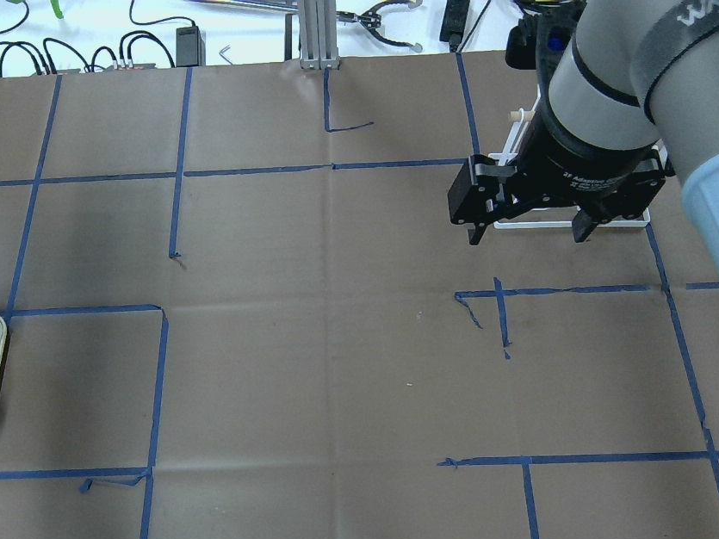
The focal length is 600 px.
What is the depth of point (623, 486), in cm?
75.7
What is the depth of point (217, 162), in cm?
99.7
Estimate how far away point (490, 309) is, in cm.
86.4
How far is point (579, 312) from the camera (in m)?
0.858
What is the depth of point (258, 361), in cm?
85.4
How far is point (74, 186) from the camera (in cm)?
99.4
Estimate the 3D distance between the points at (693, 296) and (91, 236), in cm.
90.5
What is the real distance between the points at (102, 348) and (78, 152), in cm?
37.5
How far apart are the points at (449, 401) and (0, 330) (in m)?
0.652
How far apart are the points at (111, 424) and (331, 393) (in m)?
0.305
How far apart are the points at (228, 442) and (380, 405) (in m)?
0.209
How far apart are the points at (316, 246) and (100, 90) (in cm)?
51.9
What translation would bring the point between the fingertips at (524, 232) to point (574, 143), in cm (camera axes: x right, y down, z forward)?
-2.3, -3.5, -15.6
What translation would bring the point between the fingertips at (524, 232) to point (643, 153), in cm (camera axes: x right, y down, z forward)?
1.8, -2.8, -16.0
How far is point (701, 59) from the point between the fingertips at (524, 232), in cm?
29.3
